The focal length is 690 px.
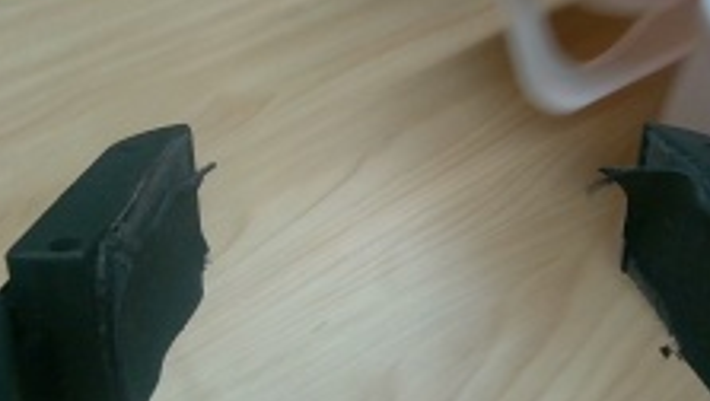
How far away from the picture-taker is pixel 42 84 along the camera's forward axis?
371 millimetres

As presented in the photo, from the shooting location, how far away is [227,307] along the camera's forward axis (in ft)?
0.936

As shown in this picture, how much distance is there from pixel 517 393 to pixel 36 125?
26.5 cm

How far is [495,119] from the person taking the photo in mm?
345

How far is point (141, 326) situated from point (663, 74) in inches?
13.62

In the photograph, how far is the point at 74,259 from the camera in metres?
0.070

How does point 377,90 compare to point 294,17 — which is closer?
point 377,90

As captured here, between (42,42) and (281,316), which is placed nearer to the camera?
(281,316)

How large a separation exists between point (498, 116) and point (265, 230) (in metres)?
0.131

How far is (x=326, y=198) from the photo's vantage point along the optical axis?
0.317 meters

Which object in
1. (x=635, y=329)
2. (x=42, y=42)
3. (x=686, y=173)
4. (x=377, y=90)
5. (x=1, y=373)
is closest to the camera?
(x=1, y=373)

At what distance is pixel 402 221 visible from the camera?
0.309m

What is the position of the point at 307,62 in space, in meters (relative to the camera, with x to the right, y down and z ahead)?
(-0.026, -0.075, 0.376)

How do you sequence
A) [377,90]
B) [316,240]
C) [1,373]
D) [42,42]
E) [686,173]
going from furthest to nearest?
[42,42] → [377,90] → [316,240] → [686,173] → [1,373]

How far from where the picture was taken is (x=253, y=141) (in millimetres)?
341

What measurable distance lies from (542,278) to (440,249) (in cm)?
4.4

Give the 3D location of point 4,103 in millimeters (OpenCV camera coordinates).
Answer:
(-182, -51, 362)

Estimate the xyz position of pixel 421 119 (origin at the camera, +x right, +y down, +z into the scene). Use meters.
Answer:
(0.034, -0.041, 0.347)

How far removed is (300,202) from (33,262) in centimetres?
24.6

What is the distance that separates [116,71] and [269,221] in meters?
0.136

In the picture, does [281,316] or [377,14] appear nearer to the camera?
[281,316]

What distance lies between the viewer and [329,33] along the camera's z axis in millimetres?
391

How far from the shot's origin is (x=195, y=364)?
270 millimetres
